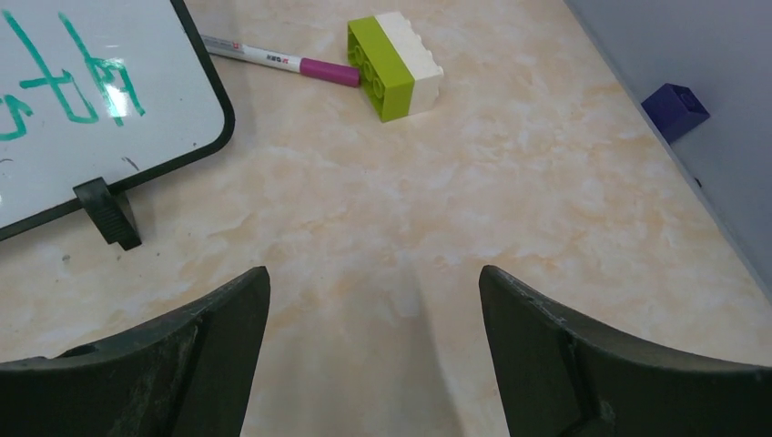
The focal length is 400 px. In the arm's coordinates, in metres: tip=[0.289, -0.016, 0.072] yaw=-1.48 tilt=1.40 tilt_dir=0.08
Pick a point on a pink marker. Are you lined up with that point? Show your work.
Pink marker: pixel (336, 73)
Going straight down, the gripper lands at: (369, 321)
Offset right in the image ~ -0.028 m
Offset up in the image ~ 0.167 m
Image right, in the arm's axes = (cos(yaw), sin(yaw)) = (cos(-1.48), sin(-1.48)) = (0.091, -0.996)
Image up, in the arm's axes = (-sin(yaw), cos(yaw)) = (0.996, 0.091)
Move = offset right * image right + offset up * image up = -0.028 * (0.091, -0.996) + 0.167 * (0.996, 0.091) = (0.164, 0.043) m
New position = tip + move = (0.289, -0.016) + (0.164, 0.043) = (0.453, 0.027) m
Length of the move = sqrt(0.164**2 + 0.043**2) = 0.170 m
Lined up (within 0.02 m)? 0.170 >= 0.02, so no
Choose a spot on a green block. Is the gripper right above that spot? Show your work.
Green block: pixel (373, 56)
Going straight down, the gripper lands at: (369, 321)
Offset right in the image ~ -0.003 m
Offset up in the image ~ 0.159 m
Image right, in the arm's axes = (cos(yaw), sin(yaw)) = (cos(-1.48), sin(-1.48)) = (0.091, -0.996)
Image up, in the arm's axes = (-sin(yaw), cos(yaw)) = (0.996, 0.091)
Move = offset right * image right + offset up * image up = -0.003 * (0.091, -0.996) + 0.159 * (0.996, 0.091) = (0.158, 0.017) m
New position = tip + move = (0.289, -0.016) + (0.158, 0.017) = (0.447, 0.001) m
Length of the move = sqrt(0.158**2 + 0.017**2) = 0.159 m
Lined up (within 0.02 m)? 0.159 >= 0.02, so no
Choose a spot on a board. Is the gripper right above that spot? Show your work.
Board: pixel (116, 109)
Going straight down, the gripper lands at: (369, 321)
Offset right in the image ~ -0.131 m
Offset up in the image ~ 0.088 m
Image right, in the arm's axes = (cos(yaw), sin(yaw)) = (cos(-1.48), sin(-1.48)) = (0.091, -0.996)
Image up, in the arm's axes = (-sin(yaw), cos(yaw)) = (0.996, 0.091)
Move = offset right * image right + offset up * image up = -0.131 * (0.091, -0.996) + 0.088 * (0.996, 0.091) = (0.076, 0.138) m
New position = tip + move = (0.289, -0.016) + (0.076, 0.138) = (0.365, 0.122) m
Length of the move = sqrt(0.076**2 + 0.138**2) = 0.158 m
Lined up (within 0.02 m)? 0.158 >= 0.02, so no
